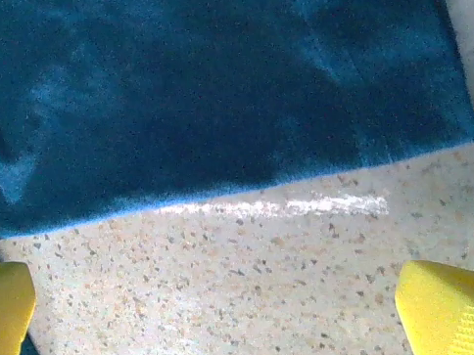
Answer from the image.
Please check if the fingers are aligned to the blue cloth located at [105, 59] within 0.03 metres.
Answer: No
Tell me the along-axis distance from the gripper's tips to the blue cloth located at [105, 59].
Answer: For the fingertips to be even with the blue cloth located at [105, 59], the arm must advance 0.049 metres.
